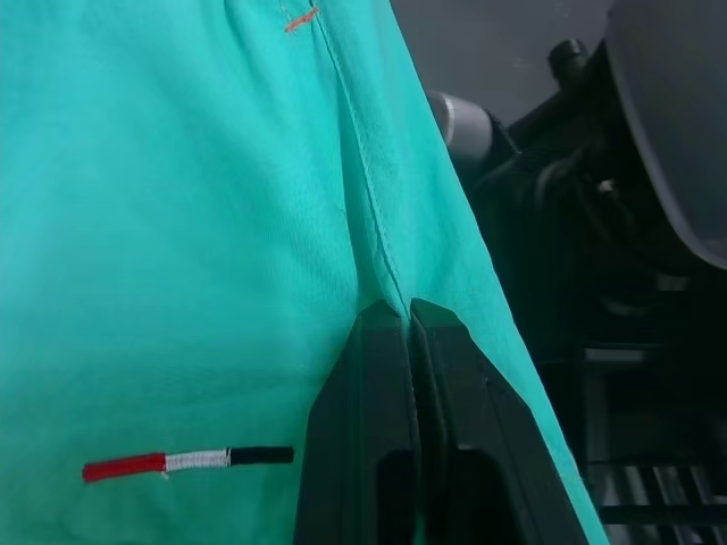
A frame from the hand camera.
Estimate the distance that separates the spot at 420,312 and the spot at 393,326. Measure in cm.
0.6 cm

Work out which of the spot at 393,326 and the spot at 442,288 is closer to the camera.
The spot at 393,326

Please report the distance between the lens and the spot at 169,348. Measure in cm.
9.2 cm

